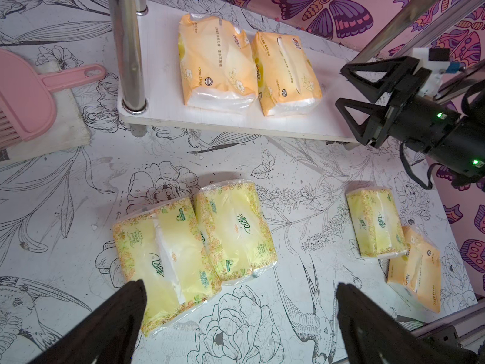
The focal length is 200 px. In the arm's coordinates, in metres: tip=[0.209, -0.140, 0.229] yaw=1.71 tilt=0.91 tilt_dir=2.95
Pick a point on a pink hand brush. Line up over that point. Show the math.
Pink hand brush: pixel (7, 104)
Spot straight below the gripper: (185, 275)
Gap right in the image ≈ -0.231 m
Gap up in the image ≈ 0.184 m
Image right, in the arm's axes = (cos(yaw), sin(yaw)) = (cos(1.71), sin(1.71)) = (-0.139, 0.990)
Image up, in the arm's axes = (-sin(yaw), cos(yaw)) = (-0.990, -0.139)
Move = gap right × image right + gap up × image up = -0.231 × (-0.139, 0.990) + 0.184 × (-0.990, -0.139) = (-0.150, -0.254) m
New position = tip + move = (0.209, -0.140) + (-0.150, -0.254) = (0.059, -0.394) m
Length of the move = √((-0.150)² + (-0.254)²) = 0.295 m
Lined up already (within 0.02 m)? 0.295 ≥ 0.02, so no
